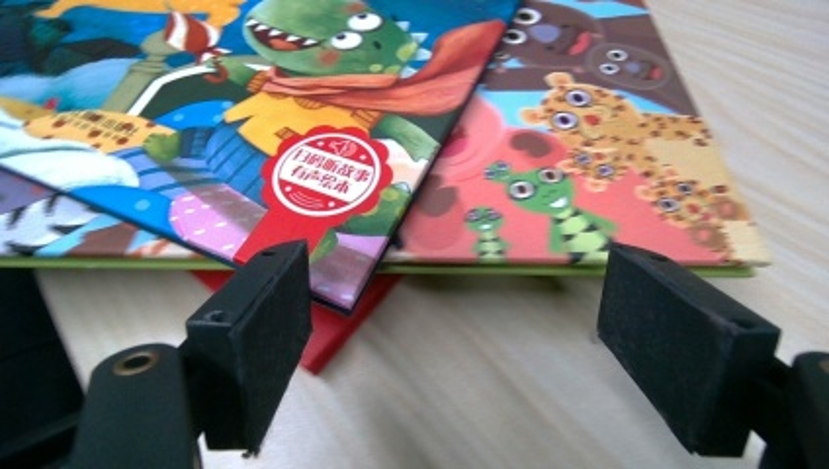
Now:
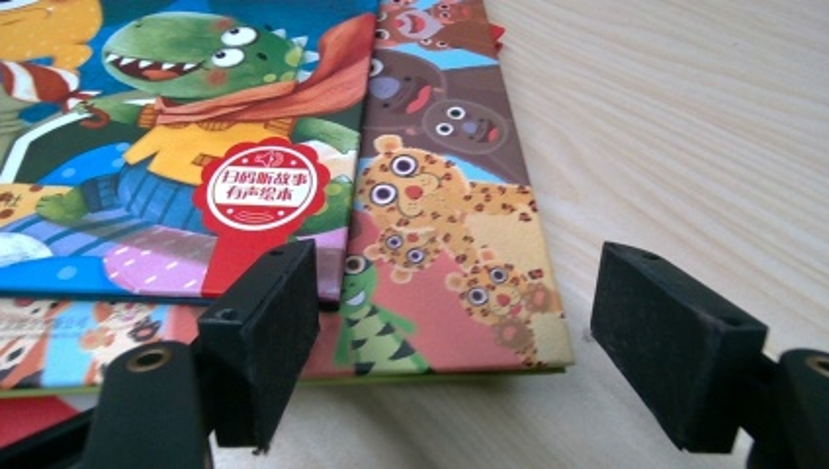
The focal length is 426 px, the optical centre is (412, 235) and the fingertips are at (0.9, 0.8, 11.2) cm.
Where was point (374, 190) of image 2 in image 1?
[554, 117]
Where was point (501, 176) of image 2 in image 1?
[671, 108]
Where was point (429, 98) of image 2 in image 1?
[589, 42]
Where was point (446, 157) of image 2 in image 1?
[616, 91]
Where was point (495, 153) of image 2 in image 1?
[661, 89]
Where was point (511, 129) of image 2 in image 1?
[672, 69]
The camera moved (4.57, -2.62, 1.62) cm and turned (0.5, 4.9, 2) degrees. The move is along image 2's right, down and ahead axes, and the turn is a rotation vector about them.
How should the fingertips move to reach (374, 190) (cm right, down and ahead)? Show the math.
Match in image 1: (554, 117)
Lens distortion: small
Corrected for the turn = (554, 117) rotated by (-0.5, -4.9, -2) degrees = (510, 120)
Disparity in x = 510 - 374 = 136 px
Pixels from centre = 510 - 412 = 98 px
Depth = (focal length × move right - pixels from centre × move ahead) / disparity = (426 × 4.57 - 98 × 1.62) / 136 = (1946.82 - 158.76) / 136 = 1788.06 / 136 = 13.1 cm
Right of the camera = (x - centre x) × depth / focal length = (374 - 412) × 13.1 / 426 = -1.2 cm
Down from the camera = (y - centre y) × depth / focal length = (190 - 235) × 13.1 / 426 = -1.4 cm
Offset = (right, down, depth) - fingertips = (-1.2, -1.4, 13.1) - (0.9, 0.8, 11.2) = (-2.1, -2.2, 1.9) cm
Between the fingers? no
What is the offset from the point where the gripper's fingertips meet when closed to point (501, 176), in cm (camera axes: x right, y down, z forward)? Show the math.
Match in image 1: (671, 108)
Lens distortion: small
Corrected for the turn = (671, 108) rotated by (-0.5, -4.9, -2) degrees = (619, 110)
Disparity in x = 619 - 501 = 118 px
Pixels from centre = 619 - 412 = 207 px
Depth = (focal length × move right - pixels from centre × move ahead) / disparity = (426 × 4.57 - 207 × 1.62) / 118 = (1946.82 - 335.34) / 118 = 1611.48 / 118 = 13.7 cm
Right of the camera = (x - centre x) × depth / focal length = (501 - 412) × 13.7 / 426 = 2.9 cm
Down from the camera = (y - centre y) × depth / focal length = (176 - 235) × 13.7 / 426 = -1.9 cm
Offset = (right, down, depth) - fingertips = (2.9, -1.9, 13.7) - (0.9, 0.8, 11.2) = (2.0, -2.7, 2.5) cm
Between the fingers? no
